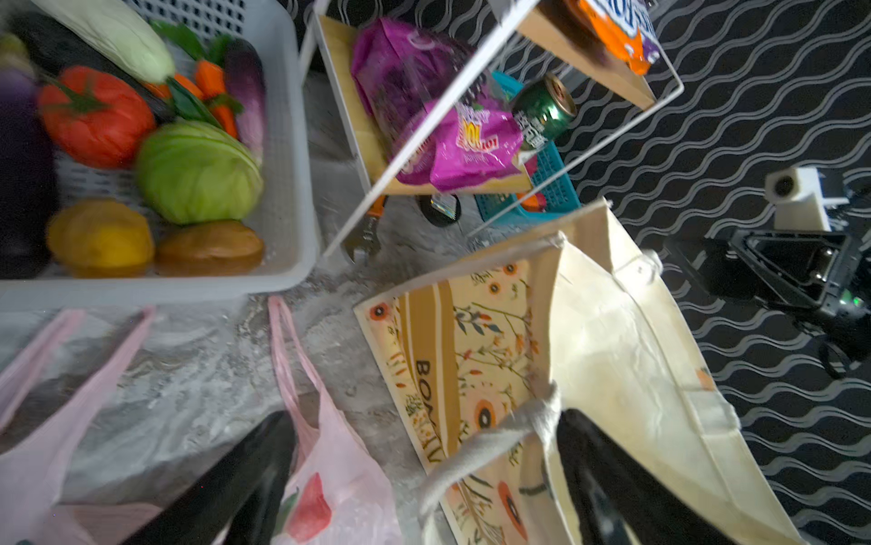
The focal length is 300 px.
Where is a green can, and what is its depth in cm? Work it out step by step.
Position in the image: (542, 105)
Edges: (522, 89), (556, 136)
Size in pixels = √((556 − 522)² + (136 − 89)²) = 58 px
Actual size ≈ 6.1 cm
Distance = focal length × actual size / size in pixels = 300 × 6.1 / 58 = 31.6 cm
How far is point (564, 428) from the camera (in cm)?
9.3
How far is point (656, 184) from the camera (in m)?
0.676
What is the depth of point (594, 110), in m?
0.768
